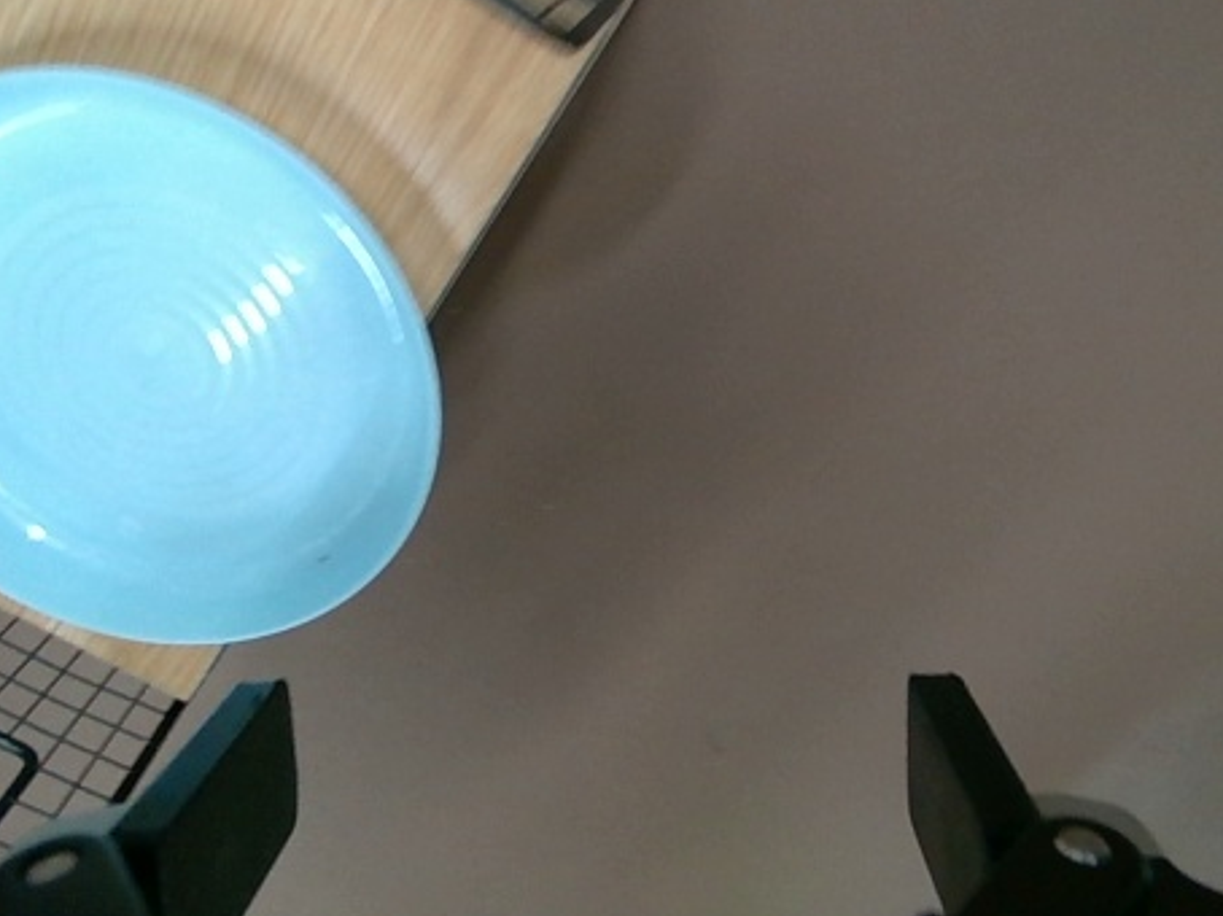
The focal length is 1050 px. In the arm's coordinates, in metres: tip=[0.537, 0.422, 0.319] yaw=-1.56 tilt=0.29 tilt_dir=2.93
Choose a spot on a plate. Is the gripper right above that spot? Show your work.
Plate: at (127, 362)
Going straight down, the gripper lands at: (681, 173)
Gap right in the image ~ -0.160 m
Gap up in the image ~ -0.014 m
Image right, in the arm's axes = (cos(yaw), sin(yaw)) = (cos(-1.56), sin(-1.56)) = (0.011, -1.000)
Image up, in the arm's axes = (-sin(yaw), cos(yaw)) = (1.000, 0.011)
Move = gap right * image right + gap up * image up = -0.160 * (0.011, -1.000) + (-0.014) * (1.000, 0.011) = (-0.016, 0.160) m
Target = tip + move = (0.537, 0.422) + (-0.016, 0.160) = (0.521, 0.582) m
Distance to move = sqrt((-0.016)**2 + 0.160**2) = 0.161 m
Lined up (within 0.02 m)? 0.161 >= 0.02, so no
